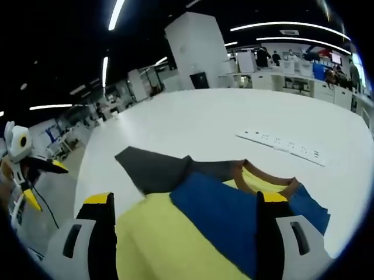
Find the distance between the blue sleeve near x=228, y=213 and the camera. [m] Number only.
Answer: 0.168
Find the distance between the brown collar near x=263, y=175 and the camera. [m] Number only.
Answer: 0.204
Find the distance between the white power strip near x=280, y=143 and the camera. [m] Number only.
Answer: 0.260
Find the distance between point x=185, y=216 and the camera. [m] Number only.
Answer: 0.188
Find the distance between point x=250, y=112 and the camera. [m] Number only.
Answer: 0.460
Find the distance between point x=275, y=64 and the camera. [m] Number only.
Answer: 3.407
